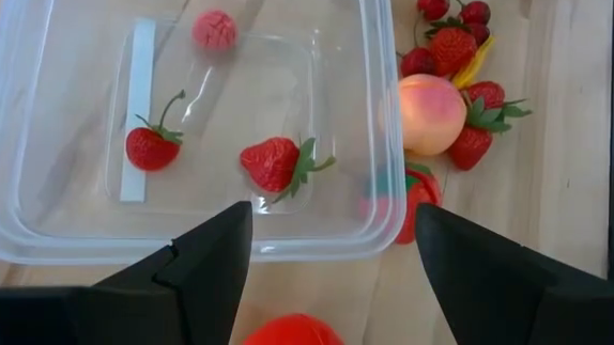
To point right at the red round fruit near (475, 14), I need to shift 12.6 centimeters to the right and 6.8 centimeters up.
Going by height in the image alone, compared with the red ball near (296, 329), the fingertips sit higher.
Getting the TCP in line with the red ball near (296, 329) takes 1.3 centimeters to the left and 7.7 centimeters down.
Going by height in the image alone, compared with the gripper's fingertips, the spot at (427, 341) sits lower.
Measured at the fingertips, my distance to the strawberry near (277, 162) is 8.6 centimeters.
